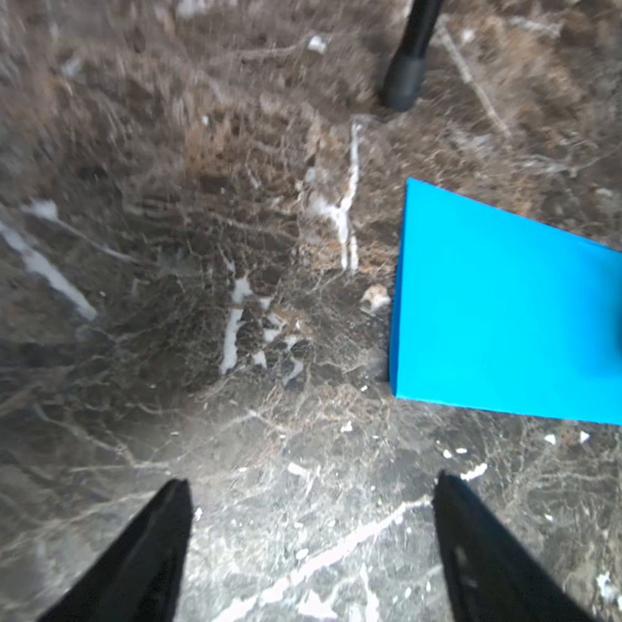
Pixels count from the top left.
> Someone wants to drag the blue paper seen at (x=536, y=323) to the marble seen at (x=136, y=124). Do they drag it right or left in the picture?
left
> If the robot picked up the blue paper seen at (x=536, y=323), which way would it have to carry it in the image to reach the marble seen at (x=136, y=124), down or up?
up
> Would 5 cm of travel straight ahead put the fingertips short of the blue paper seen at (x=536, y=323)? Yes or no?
yes
